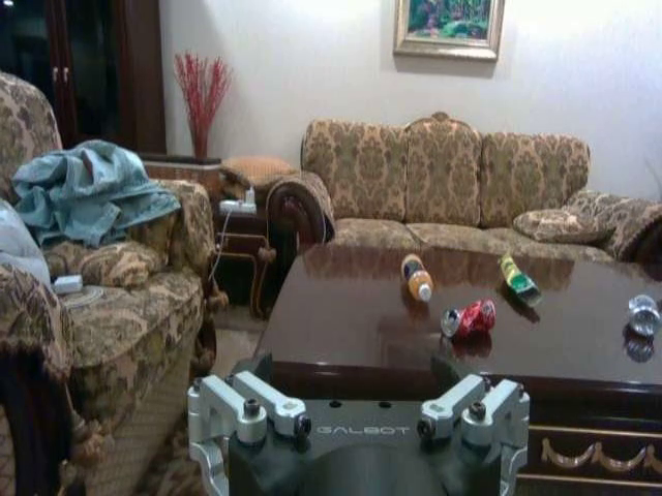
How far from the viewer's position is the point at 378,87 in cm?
253.8

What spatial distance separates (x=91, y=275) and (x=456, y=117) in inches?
94.90

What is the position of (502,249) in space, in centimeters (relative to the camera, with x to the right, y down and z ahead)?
(88.3, 0.5, 177.8)

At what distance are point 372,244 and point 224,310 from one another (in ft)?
3.094

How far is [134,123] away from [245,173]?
82.8 centimetres

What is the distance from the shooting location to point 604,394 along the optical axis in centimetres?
63.5

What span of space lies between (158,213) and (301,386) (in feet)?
2.776

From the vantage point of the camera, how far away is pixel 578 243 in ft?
6.156

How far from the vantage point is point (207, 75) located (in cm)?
247.5

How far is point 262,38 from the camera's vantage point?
2.499m

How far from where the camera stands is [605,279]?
1181mm

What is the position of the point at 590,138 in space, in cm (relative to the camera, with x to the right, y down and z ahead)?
(193.9, -62.4, 255.0)

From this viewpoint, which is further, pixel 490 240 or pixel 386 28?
pixel 386 28

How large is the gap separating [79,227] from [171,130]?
67.80 inches

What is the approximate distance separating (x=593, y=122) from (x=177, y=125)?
3.183m

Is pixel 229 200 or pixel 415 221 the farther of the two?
pixel 415 221

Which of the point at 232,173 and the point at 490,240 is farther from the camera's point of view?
the point at 232,173

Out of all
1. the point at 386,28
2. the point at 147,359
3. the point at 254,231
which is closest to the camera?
the point at 147,359

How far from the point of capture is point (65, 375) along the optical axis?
25.81 inches

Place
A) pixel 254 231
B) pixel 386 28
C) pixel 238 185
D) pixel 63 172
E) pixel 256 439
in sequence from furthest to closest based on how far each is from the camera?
1. pixel 386 28
2. pixel 238 185
3. pixel 254 231
4. pixel 63 172
5. pixel 256 439

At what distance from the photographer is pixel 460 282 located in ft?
3.497

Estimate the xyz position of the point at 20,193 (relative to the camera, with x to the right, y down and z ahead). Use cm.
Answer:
(-103.5, -13.3, 109.4)

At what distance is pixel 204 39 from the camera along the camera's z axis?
250.5 centimetres
